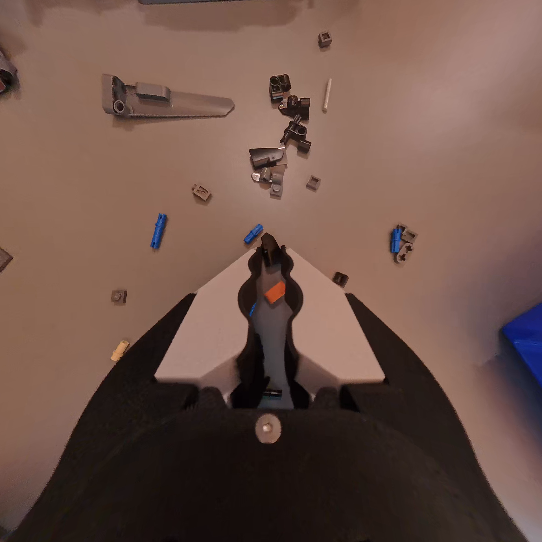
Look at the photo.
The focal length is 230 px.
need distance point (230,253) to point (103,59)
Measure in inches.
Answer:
6.9 in
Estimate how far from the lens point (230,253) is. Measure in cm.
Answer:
The depth is 15.7 cm.
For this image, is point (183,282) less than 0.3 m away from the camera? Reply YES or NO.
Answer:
YES
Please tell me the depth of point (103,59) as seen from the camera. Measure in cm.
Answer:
17.0 cm from the camera.
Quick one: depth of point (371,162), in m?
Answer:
Around 0.164 m.
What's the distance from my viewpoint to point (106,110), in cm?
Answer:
That's 15.7 cm.
